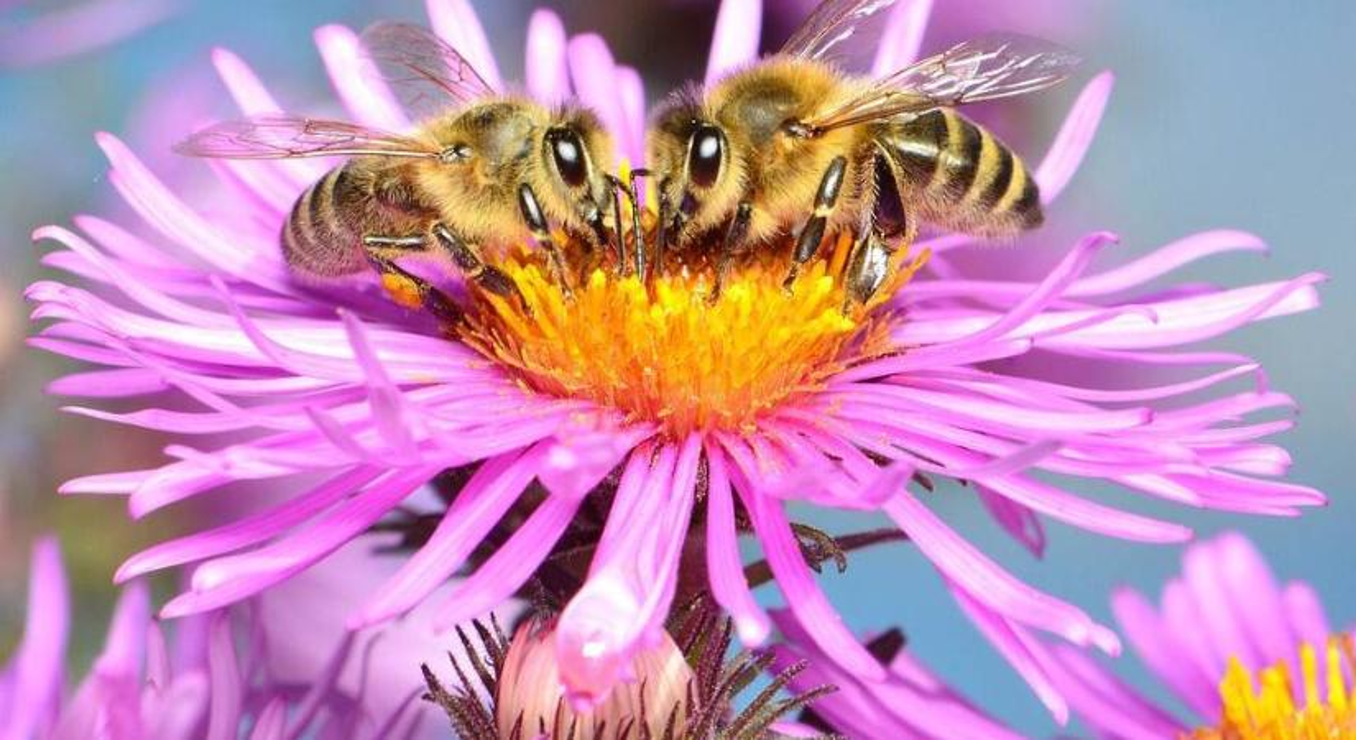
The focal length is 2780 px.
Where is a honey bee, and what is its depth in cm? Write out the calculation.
Location: (433, 175)
Edges: (176, 148), (610, 181)
Size in pixels = √((610 - 176)² + (181 - 148)²) = 435 px
Real size ≈ 1.4 cm
Distance from the camera = focal length · real size / size in pixels = 2780 · 1.4 / 435 = 8.9 cm
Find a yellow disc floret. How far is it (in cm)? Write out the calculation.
Location: (679, 336)
Edges: (465, 339), (883, 333)
Size in pixels = √((883 - 465)² + (339 - 333)²) = 418 px
Real size ≈ 1.3 cm
Distance from the camera = focal length · real size / size in pixels = 2780 · 1.3 / 418 = 8.6 cm
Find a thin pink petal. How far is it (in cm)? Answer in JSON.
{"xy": [730, 556], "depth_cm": 7.6}
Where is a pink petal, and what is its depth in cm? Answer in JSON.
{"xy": [293, 548], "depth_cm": 7.6}
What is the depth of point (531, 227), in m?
0.09
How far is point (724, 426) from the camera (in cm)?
8.4
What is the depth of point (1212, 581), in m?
0.11
